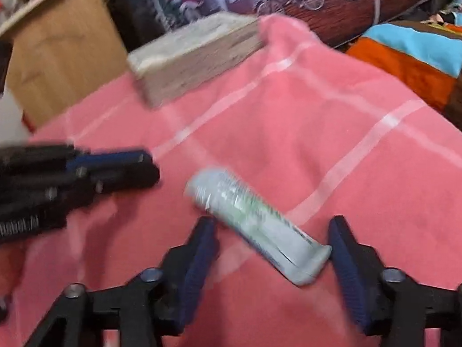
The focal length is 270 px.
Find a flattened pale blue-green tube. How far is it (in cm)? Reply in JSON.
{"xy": [248, 211], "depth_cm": 12.3}
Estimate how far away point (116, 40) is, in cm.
67.0
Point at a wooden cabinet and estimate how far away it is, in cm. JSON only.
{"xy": [62, 46], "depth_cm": 57.9}
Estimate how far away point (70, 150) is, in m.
0.155
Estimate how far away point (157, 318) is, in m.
0.061
